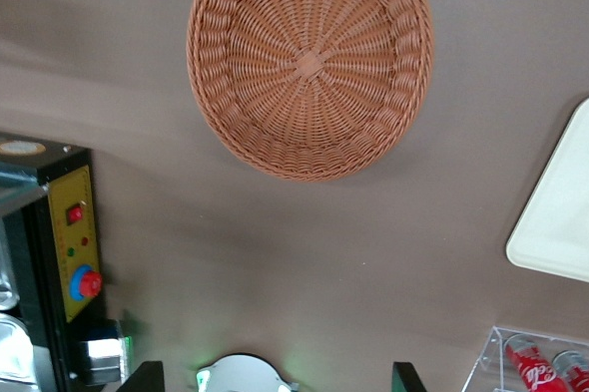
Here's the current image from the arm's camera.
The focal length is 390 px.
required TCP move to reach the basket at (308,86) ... right 0.013m, then up 0.200m, then forward 0.387m
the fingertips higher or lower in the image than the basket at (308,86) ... lower
